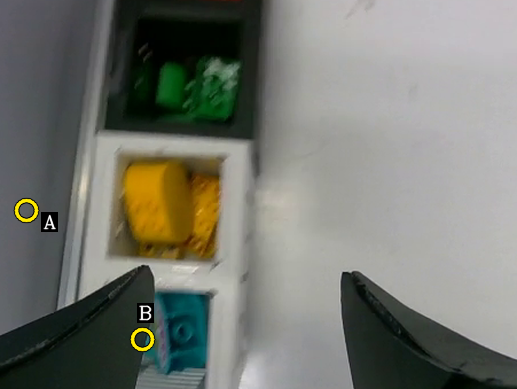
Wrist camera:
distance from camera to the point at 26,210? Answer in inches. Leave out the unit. 15.9
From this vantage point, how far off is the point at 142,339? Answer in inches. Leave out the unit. 5.4
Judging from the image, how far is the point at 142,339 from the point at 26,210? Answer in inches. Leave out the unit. 12.6
